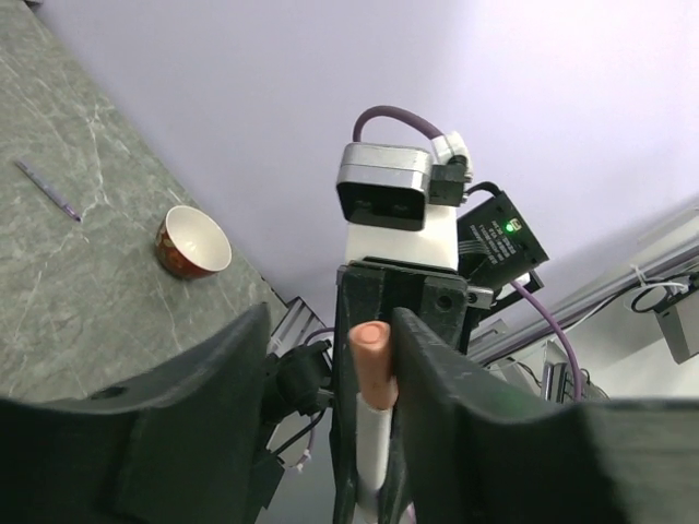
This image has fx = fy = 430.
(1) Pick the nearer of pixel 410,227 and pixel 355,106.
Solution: Pixel 410,227
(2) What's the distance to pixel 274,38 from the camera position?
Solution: Approximately 71 centimeters
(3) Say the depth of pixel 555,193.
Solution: Approximately 75 centimeters
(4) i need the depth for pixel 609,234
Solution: Approximately 76 centimeters
